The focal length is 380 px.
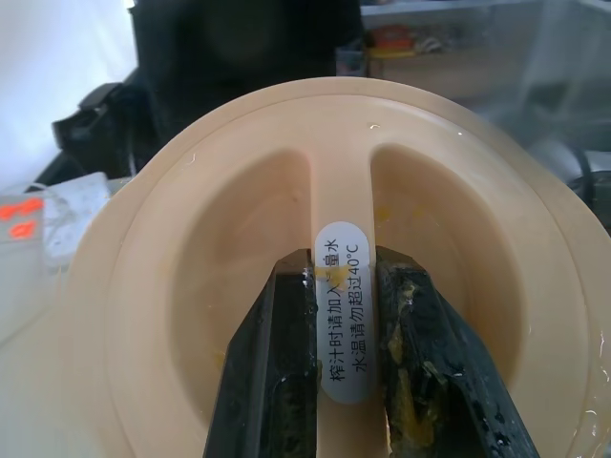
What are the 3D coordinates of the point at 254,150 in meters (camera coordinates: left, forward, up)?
(0.014, 0.109, 0.024)

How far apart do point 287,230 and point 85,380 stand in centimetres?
6.5

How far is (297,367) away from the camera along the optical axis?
0.061 m

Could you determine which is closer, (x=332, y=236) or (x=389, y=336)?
(x=389, y=336)

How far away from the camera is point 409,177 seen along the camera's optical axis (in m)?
0.112

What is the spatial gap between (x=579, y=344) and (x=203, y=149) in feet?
0.362

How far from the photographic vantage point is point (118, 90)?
2.711 feet

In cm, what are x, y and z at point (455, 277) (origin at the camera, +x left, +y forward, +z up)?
(-4.4, 10.8, -1.3)

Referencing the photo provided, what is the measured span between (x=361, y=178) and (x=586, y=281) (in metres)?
0.062

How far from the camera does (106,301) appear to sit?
0.314ft

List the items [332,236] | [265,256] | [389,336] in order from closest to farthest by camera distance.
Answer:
[389,336] → [332,236] → [265,256]

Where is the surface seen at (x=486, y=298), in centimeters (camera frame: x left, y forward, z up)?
(-4.9, 9.9, -1.7)

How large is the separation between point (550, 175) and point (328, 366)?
8.5cm

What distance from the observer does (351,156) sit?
0.104 m

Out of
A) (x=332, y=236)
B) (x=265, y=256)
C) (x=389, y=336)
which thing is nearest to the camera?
(x=389, y=336)

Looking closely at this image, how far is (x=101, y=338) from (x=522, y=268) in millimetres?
107

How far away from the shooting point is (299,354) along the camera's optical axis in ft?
0.204

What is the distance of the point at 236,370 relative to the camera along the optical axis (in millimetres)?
63

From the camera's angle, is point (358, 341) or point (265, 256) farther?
point (265, 256)

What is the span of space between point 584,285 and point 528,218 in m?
0.021

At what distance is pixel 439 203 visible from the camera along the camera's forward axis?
111 mm

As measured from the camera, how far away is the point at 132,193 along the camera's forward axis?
0.355 ft

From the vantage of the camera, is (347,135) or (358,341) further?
(347,135)
